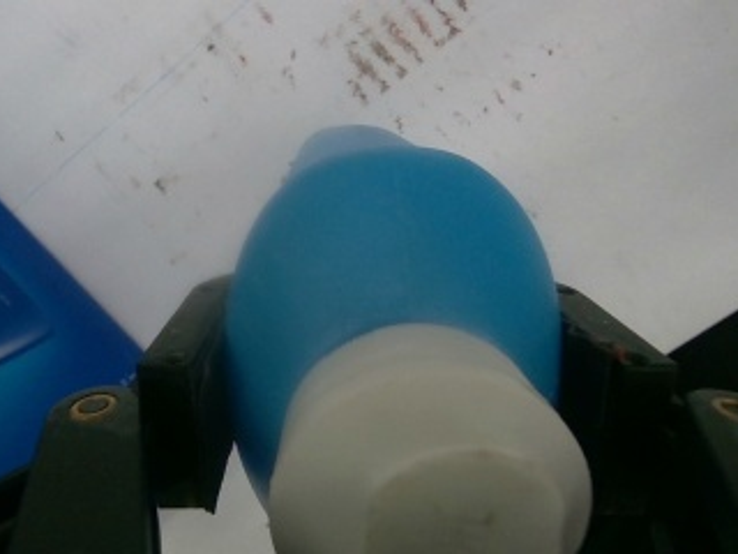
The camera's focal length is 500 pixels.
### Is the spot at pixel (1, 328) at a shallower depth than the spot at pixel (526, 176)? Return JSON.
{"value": true}

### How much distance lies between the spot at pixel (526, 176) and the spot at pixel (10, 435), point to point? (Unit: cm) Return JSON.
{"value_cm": 26.5}

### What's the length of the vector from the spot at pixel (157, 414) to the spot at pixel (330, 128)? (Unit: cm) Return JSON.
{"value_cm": 21.2}

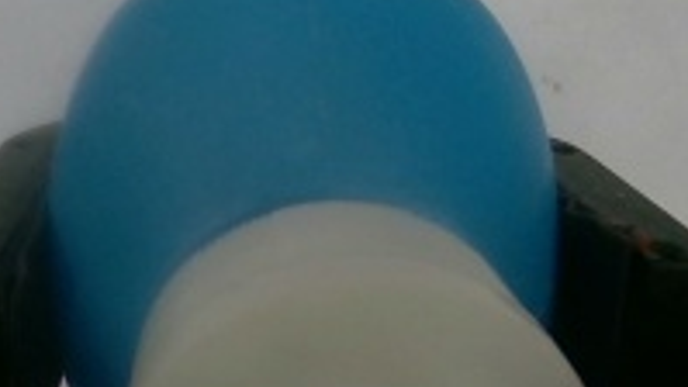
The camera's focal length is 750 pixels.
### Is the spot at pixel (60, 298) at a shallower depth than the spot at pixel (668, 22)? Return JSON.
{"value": true}

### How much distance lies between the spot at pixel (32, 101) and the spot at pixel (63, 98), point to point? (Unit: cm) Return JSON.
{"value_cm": 1.0}

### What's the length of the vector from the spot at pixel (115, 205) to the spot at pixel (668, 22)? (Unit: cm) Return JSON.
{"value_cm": 21.4}

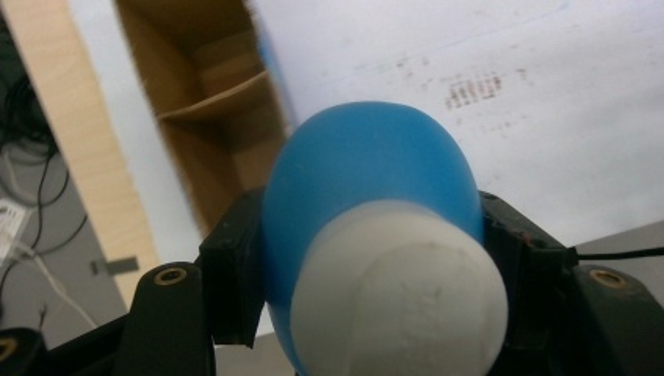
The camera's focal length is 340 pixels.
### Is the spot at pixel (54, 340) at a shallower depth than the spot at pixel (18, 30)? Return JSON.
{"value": false}

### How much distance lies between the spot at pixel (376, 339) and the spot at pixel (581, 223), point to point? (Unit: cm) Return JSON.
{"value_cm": 51.1}

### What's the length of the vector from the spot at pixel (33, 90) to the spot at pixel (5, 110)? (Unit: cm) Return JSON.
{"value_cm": 13.0}

